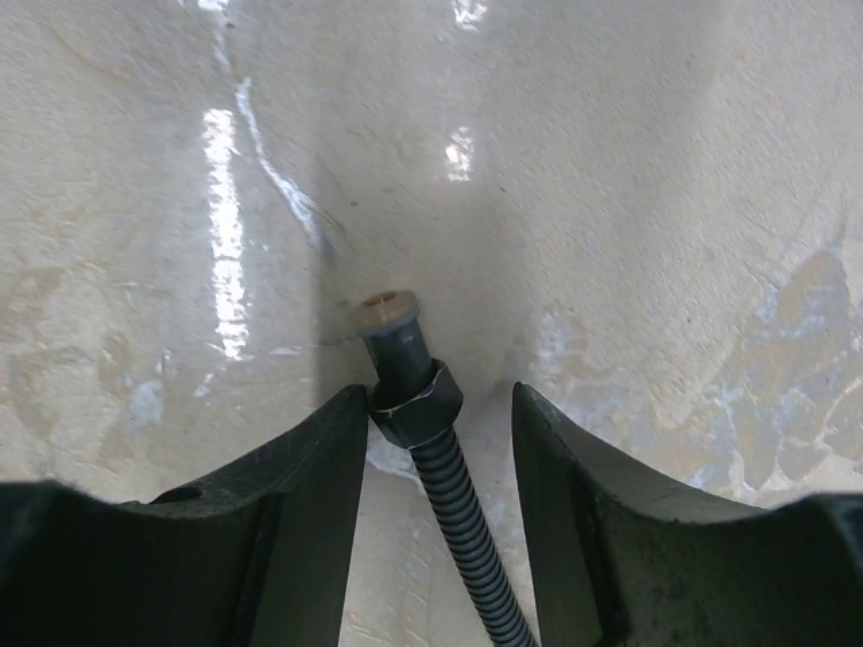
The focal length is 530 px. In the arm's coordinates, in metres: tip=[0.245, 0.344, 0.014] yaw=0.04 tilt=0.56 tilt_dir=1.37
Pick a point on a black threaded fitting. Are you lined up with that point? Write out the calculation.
Black threaded fitting: at (414, 405)
Spot straight below the gripper: (437, 395)
Error right in the image ≈ -0.008 m
Error up in the image ≈ 0.003 m
Image right, in the arm's axes = (cos(yaw), sin(yaw)) = (cos(0.04), sin(0.04)) = (0.999, 0.040)
Image up, in the arm's axes = (-sin(yaw), cos(yaw)) = (-0.040, 0.999)
Move = error right × image right + error up × image up = -0.008 × (0.999, 0.040) + 0.003 × (-0.040, 0.999) = (-0.008, 0.003) m
New position = tip + move = (0.245, 0.344) + (-0.008, 0.003) = (0.237, 0.347) m
Distance to move = √((-0.008)² + 0.003²) = 0.009 m
Lined up (within 0.02 m)? 0.009 < 0.02, so yes
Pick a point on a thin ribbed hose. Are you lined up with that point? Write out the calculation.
Thin ribbed hose: at (438, 458)
Spot straight below the gripper: (437, 395)
Error right in the image ≈ -0.001 m
Error up in the image ≈ -0.016 m
Image right, in the arm's axes = (cos(yaw), sin(yaw)) = (cos(0.04), sin(0.04)) = (0.999, 0.040)
Image up, in the arm's axes = (-sin(yaw), cos(yaw)) = (-0.040, 0.999)
Move = error right × image right + error up × image up = -0.001 × (0.999, 0.040) + (-0.016) × (-0.040, 0.999) = (0.000, -0.016) m
New position = tip + move = (0.245, 0.344) + (0.000, -0.016) = (0.245, 0.328) m
Distance to move = √(0.000² + (-0.016)²) = 0.016 m
Lined up (within 0.02 m)? 0.016 < 0.02, so yes
